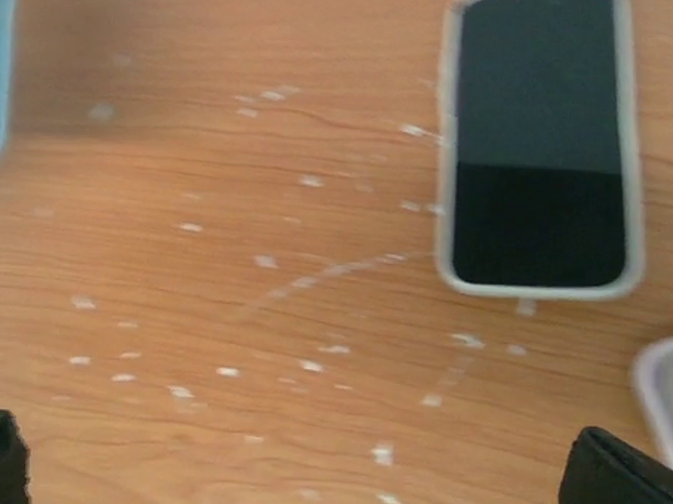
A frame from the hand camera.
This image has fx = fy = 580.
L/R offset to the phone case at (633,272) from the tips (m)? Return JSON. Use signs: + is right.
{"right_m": 0.129}
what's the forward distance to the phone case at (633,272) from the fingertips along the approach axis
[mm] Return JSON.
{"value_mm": 122}
